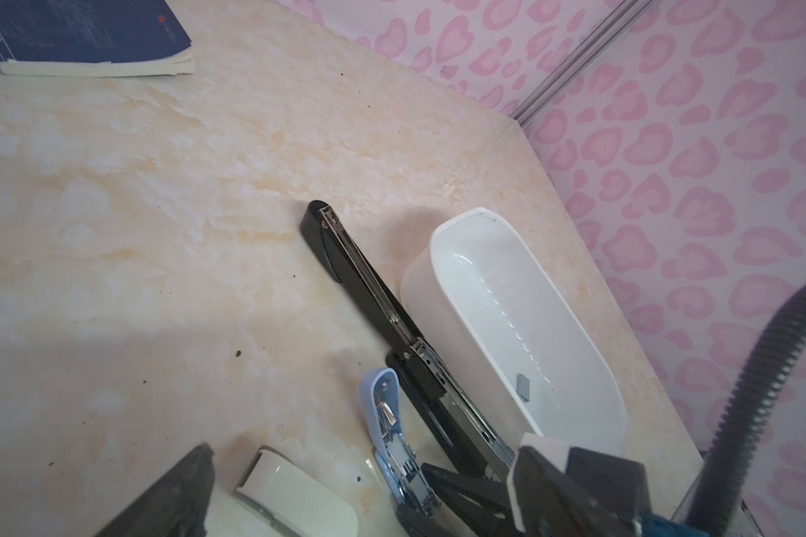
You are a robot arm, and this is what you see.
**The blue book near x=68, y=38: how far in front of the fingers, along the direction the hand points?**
8.9 inches

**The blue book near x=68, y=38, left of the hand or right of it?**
Left

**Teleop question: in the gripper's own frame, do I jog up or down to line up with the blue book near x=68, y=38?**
Up

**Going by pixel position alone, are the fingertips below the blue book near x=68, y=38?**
Yes

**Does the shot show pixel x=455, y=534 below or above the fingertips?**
Below

